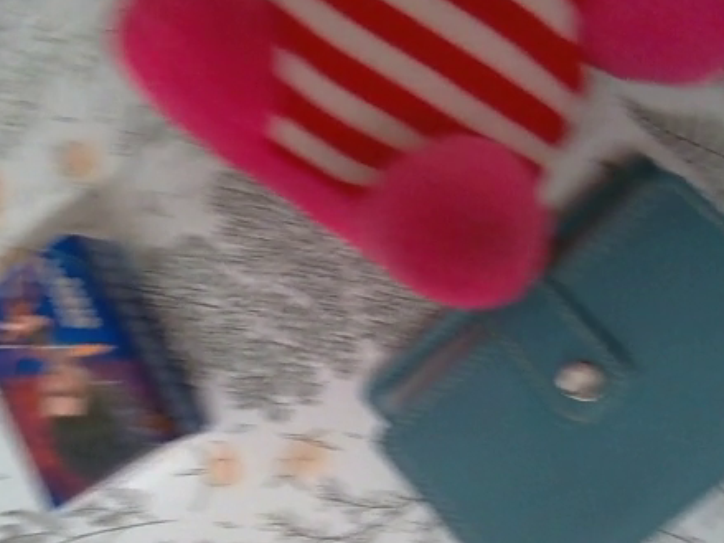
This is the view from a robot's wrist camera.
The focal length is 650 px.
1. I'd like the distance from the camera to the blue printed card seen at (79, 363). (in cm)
About 19.4cm
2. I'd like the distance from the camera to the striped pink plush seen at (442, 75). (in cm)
About 13.5cm
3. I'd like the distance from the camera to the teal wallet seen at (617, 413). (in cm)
About 16.3cm
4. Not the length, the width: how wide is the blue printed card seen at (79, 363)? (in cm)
About 5.4cm
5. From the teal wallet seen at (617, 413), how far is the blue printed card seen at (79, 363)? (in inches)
About 6.0in
